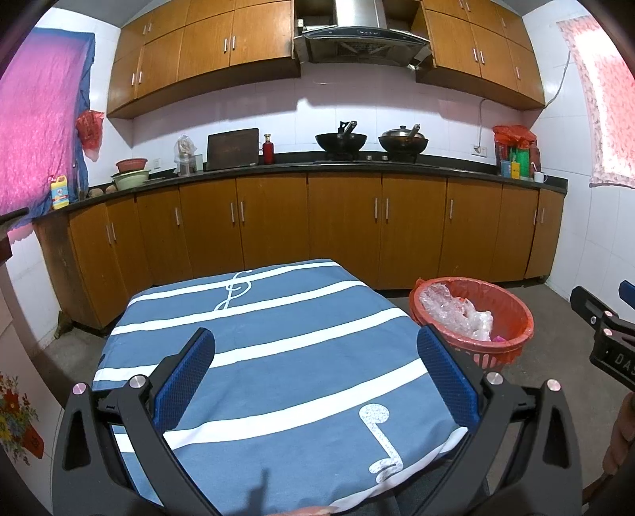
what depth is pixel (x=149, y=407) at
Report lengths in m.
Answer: 0.05 m
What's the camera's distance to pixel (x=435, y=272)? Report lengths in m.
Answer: 1.33 m
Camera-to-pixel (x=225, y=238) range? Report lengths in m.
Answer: 1.32 m
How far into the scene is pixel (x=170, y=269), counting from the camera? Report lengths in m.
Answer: 1.41 m
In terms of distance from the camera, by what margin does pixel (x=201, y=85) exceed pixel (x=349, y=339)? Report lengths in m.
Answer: 0.94 m
